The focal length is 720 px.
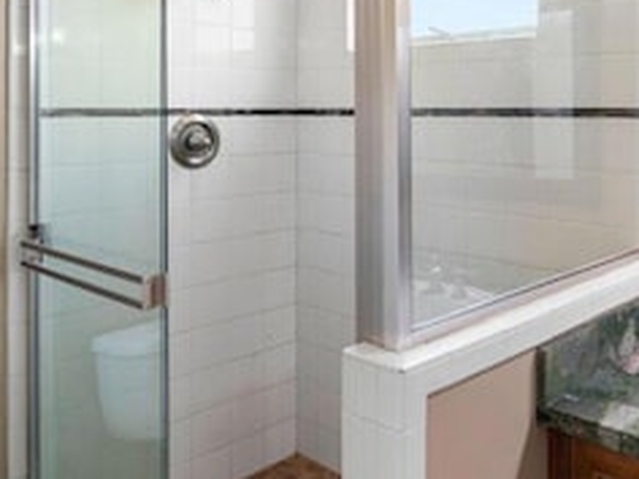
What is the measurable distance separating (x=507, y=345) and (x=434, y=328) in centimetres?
15

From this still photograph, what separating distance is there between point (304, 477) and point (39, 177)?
4.67 feet

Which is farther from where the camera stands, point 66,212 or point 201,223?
point 201,223

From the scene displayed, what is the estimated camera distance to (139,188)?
1.94m

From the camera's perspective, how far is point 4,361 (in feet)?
7.77

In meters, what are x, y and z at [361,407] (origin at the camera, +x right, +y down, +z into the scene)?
(0.08, 0.26, 1.22)

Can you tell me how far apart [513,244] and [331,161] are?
1.18m

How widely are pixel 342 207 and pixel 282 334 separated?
0.58 m

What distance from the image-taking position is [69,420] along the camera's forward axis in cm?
234

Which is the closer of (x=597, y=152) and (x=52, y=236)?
(x=597, y=152)

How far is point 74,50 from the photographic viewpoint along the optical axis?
213 cm

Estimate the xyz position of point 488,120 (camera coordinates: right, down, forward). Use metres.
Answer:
(0.41, -0.29, 1.66)

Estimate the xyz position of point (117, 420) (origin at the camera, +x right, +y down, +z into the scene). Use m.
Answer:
(-0.50, 0.45, 2.20)

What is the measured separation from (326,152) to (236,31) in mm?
553

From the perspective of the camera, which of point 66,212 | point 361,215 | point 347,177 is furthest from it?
point 347,177

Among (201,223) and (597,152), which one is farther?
(201,223)

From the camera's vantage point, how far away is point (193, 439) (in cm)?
278

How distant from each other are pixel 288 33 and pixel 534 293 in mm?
1688

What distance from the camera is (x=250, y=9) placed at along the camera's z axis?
2.67 m

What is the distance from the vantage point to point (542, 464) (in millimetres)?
1465

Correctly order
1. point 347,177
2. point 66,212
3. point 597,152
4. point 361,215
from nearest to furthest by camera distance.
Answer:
point 361,215, point 597,152, point 66,212, point 347,177

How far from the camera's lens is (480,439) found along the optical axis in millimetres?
1310

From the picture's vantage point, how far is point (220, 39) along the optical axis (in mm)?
2626
